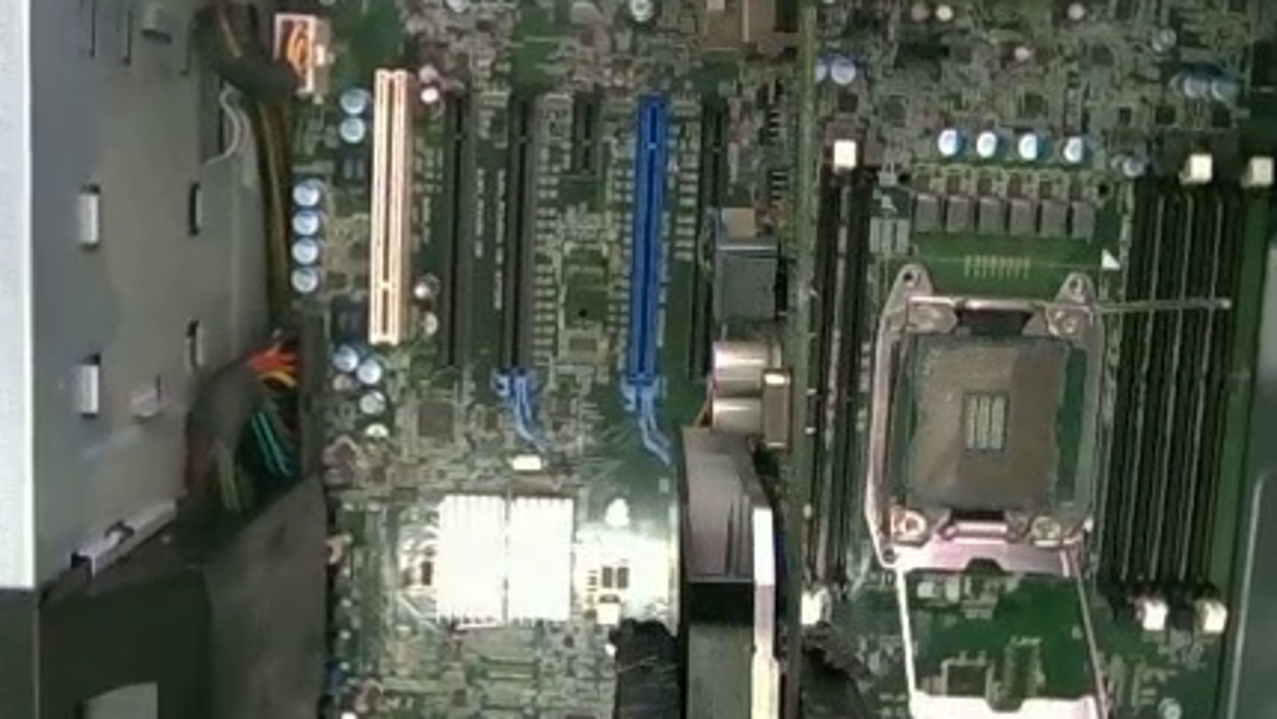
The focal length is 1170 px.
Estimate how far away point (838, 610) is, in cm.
39.5
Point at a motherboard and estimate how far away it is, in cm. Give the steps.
Location: (583, 221)
Endpoints: (321, 388), (1253, 351)
Size in the image = √((1253 - 321)² + (388 - 351)²) = 933 px
Real size ≈ 30.9 cm
Depth = focal length · real size / size in the image = 1170 · 30.9 / 933 = 38.7 cm
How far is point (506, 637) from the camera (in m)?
0.39
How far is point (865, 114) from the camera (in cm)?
38.0
